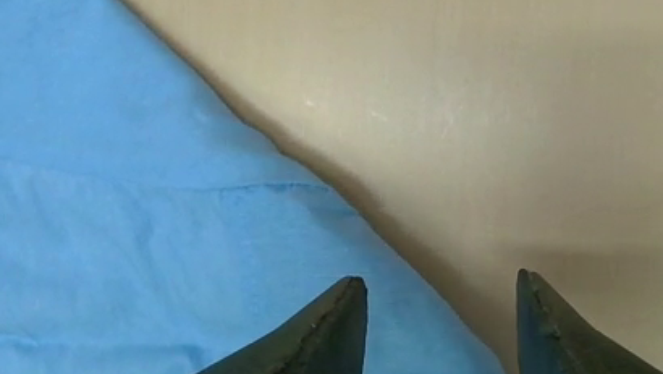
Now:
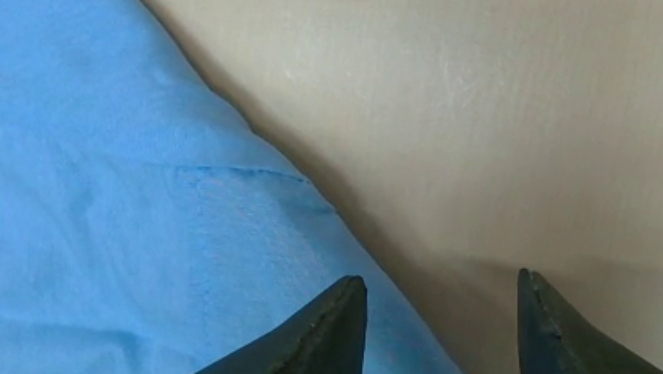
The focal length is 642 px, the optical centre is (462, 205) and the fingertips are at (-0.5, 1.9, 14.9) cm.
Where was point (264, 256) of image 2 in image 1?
[301, 256]
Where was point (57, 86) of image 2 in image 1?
[117, 136]
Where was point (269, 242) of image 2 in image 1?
[304, 243]
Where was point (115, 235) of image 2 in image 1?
[175, 258]
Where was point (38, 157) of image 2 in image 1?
[106, 199]
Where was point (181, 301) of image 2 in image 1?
[235, 307]
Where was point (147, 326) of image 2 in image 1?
[208, 336]
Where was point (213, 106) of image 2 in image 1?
[246, 134]
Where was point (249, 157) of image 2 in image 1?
[280, 174]
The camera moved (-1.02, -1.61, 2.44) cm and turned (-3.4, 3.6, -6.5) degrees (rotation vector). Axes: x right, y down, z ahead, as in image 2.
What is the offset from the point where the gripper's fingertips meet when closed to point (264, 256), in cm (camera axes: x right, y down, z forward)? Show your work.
Match in image 1: (301, 256)
Lens distortion: small
Without the rotation = (301, 256) rotated by (3.4, -3.6, 6.5) degrees = (255, 197)
Parallax in y = 197 − 256 = -59 px
Pixels from centre = 197 − 205 = -8 px
Depth = (focal length × move down − pixels from centre × move ahead) / parallax = (642 × (-1.61) − (-8) × 2.44) / (-59) = (-1033.62 − (-19.52)) / (-59) = -1014.1 / (-59) = 17.2 cm
Right of the camera = (x − centre x) × depth / focal length = (264 − 462) × 17.2 / 642 = -5.3 cm
Down from the camera = (y − centre y) × depth / focal length = (256 − 205) × 17.2 / 642 = 1.4 cm
From the fingertips = (right, down, depth) − fingertips = (-5.3, 1.4, 17.2) − (-0.5, 1.9, 14.9) = (-4.8, -0.5, 2.3) cm
Between the fingers? no
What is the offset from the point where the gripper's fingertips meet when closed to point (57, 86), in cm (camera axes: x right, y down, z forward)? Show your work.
Match in image 1: (117, 136)
Lens distortion: small
Without the rotation = (117, 136) rotated by (3.4, -3.6, 6.5) degrees = (72, 51)
Parallax in y = 51 − 86 = -35 px
Pixels from centre = 51 − 205 = -154 px
Depth = (focal length × move down − pixels from centre × move ahead) / parallax = (642 × (-1.61) − (-154) × 2.44) / (-35) = (-1033.62 − (-375.76)) / (-35) = -657.86 / (-35) = 18.8 cm
Right of the camera ≈ -12.1 cm
Down from the camera ≈ -3.5 cm
From the fingertips = (right, down, depth) − fingertips = (-12.1, -3.5, 18.8) − (-0.5, 1.9, 14.9) = (-11.6, -5.4, 3.9) cm
Between the fingers? no
